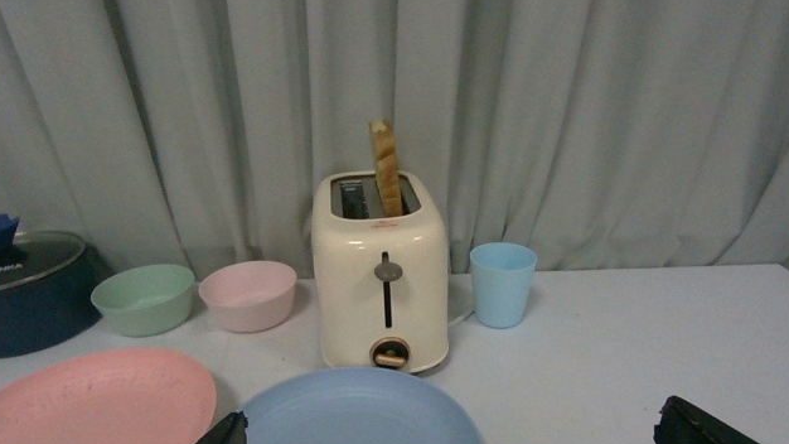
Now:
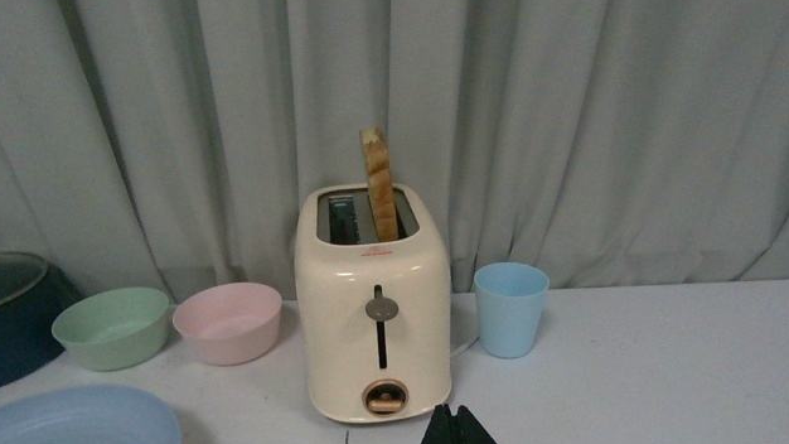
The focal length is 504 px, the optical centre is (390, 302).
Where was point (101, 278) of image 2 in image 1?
[131, 256]
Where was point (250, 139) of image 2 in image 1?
[270, 129]
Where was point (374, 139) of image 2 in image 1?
[383, 128]
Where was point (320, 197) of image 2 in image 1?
[333, 181]
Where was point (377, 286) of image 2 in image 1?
[384, 253]
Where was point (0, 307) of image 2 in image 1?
[48, 276]
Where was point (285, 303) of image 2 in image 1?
[299, 281]
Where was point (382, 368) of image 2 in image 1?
[388, 327]
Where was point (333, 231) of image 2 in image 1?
[345, 210]
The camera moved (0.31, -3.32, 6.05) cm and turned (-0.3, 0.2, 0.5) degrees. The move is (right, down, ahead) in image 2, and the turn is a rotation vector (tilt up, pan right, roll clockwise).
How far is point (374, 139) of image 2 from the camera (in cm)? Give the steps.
Match in image 1: (383, 128)
Lens distortion: small
Corrected for the turn = (383, 128) rotated by (0.3, -0.2, -0.5) degrees = (380, 125)
Shift in y = 125 - 139 = -14 px
Pixels from centre = 125 - 302 = -177 px
Depth = (focal length * move down - pixels from centre * move ahead) / shift = (504 * (-3.32) - (-177) * 6.05) / (-14) = (-1673.28 - (-1070.85)) / (-14) = -602.43 / (-14) = 43.0 cm
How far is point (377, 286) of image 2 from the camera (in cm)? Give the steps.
Match in image 1: (384, 253)
Lens distortion: small
Corrected for the turn = (384, 253) rotated by (0.3, -0.2, -0.5) degrees = (382, 250)
Shift in y = 250 - 286 = -36 px
Pixels from centre = 250 - 302 = -52 px
Depth = (focal length * move down - pixels from centre * move ahead) / shift = (504 * (-3.32) - (-52) * 6.05) / (-36) = (-1673.28 - (-314.6)) / (-36) = -1358.68 / (-36) = 37.7 cm
